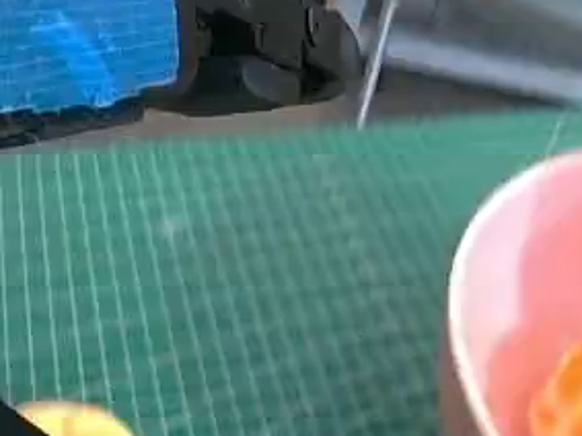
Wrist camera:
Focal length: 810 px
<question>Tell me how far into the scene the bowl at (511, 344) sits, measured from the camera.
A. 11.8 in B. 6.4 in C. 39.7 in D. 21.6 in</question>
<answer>A</answer>
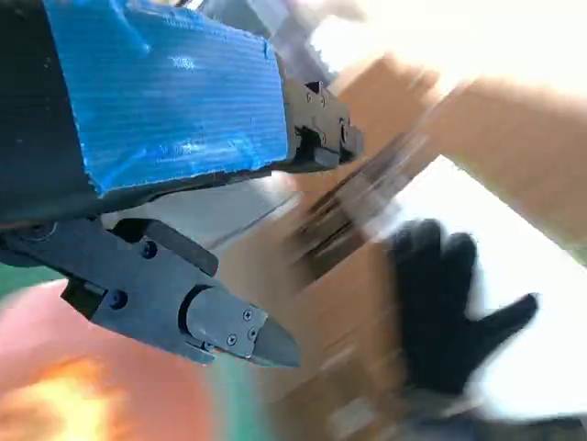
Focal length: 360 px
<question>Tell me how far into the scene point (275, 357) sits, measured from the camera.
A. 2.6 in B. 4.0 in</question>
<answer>B</answer>
